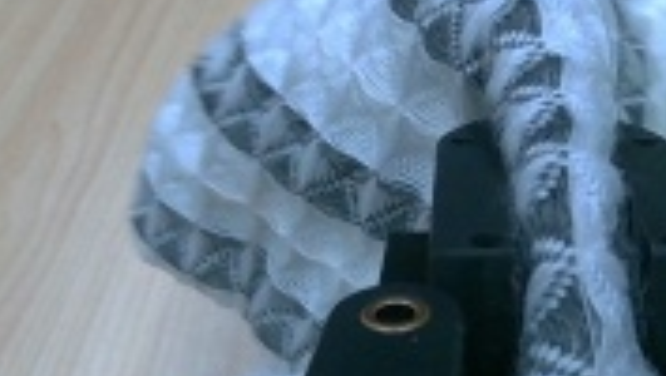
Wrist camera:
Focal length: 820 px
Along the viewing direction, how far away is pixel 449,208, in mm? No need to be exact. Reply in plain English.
The distance between the lens and pixel 449,208 is 90 millimeters.
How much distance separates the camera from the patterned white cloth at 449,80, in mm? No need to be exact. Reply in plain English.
Along the camera's viewing axis, the patterned white cloth at 449,80 is 117 millimeters out.
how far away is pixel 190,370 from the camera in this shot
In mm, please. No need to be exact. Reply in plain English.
The range from the camera to pixel 190,370 is 247 millimeters.
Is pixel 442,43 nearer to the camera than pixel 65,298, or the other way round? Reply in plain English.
Of pixel 65,298 and pixel 442,43, the one in front from the camera's view is pixel 442,43.
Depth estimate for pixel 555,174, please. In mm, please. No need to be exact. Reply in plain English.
Pixel 555,174 appears at a camera distance of 91 millimeters.
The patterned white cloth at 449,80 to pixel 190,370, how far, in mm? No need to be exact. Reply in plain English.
From the patterned white cloth at 449,80 to pixel 190,370 it is 157 millimeters.
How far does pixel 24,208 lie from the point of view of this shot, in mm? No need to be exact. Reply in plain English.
Pixel 24,208 sits 289 millimeters from the camera.
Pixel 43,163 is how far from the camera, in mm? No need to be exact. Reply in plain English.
The camera is separated from pixel 43,163 by 297 millimeters.
